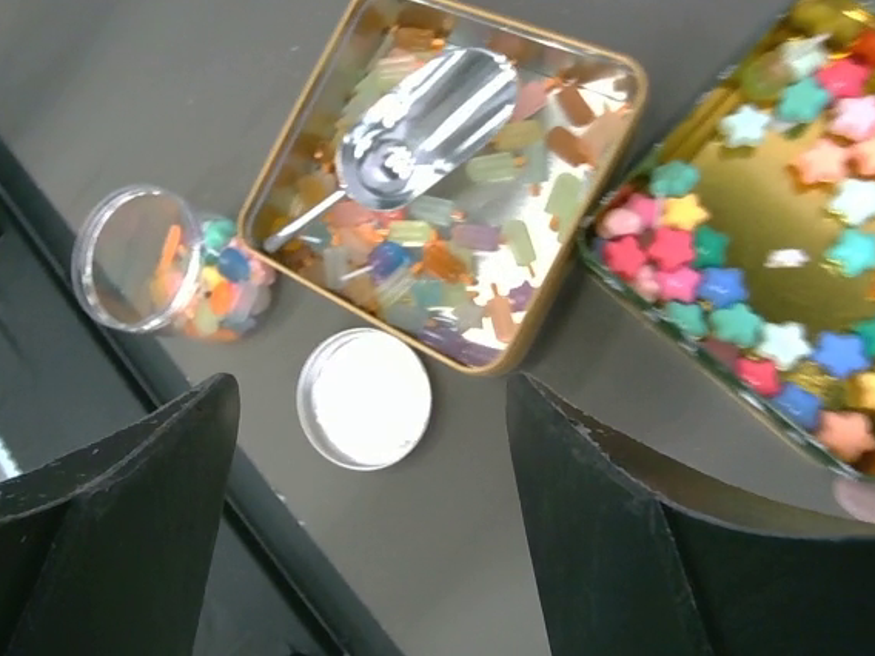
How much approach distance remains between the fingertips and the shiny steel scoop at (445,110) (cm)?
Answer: 22.1 centimeters.
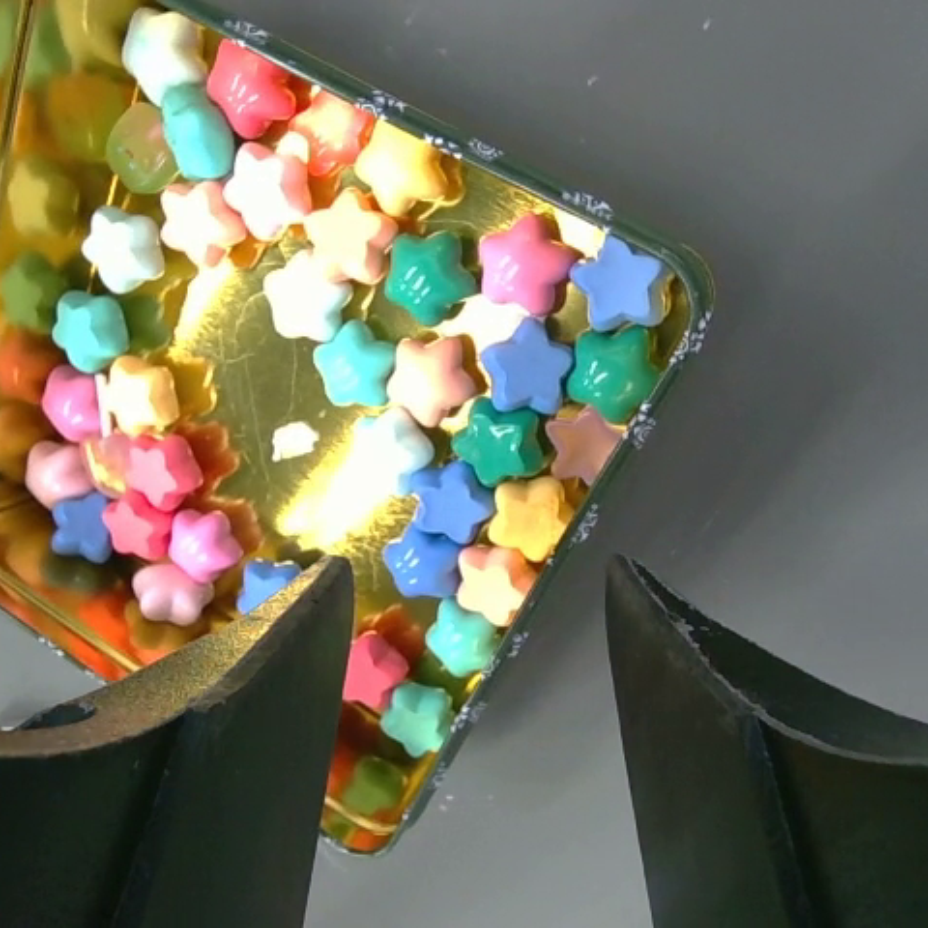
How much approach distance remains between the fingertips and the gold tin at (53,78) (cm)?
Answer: 11.8 centimeters.
